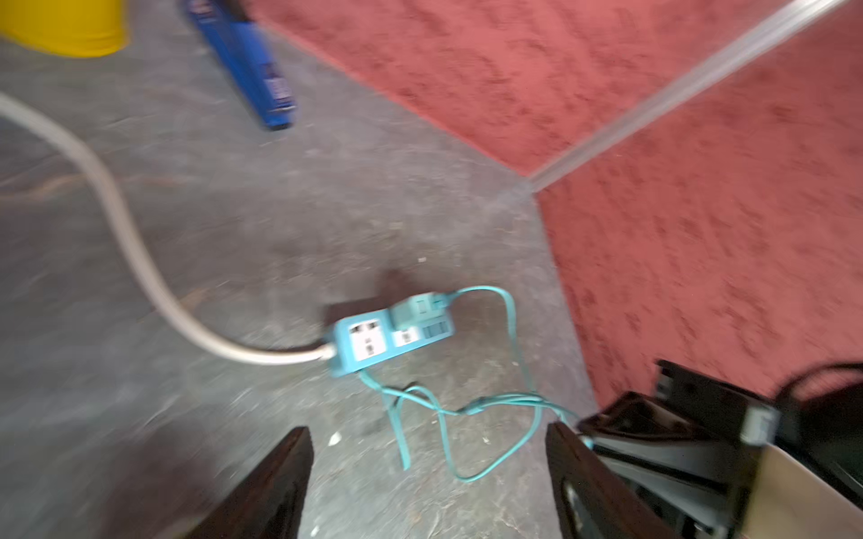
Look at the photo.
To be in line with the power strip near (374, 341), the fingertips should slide 5.5 cm left.
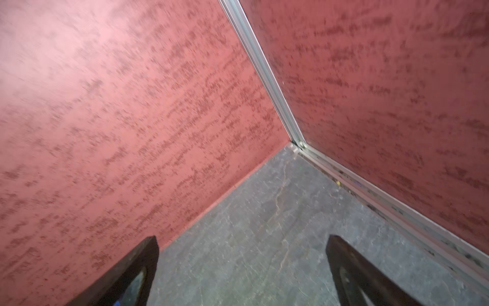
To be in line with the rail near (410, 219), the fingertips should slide 32.5 cm right.
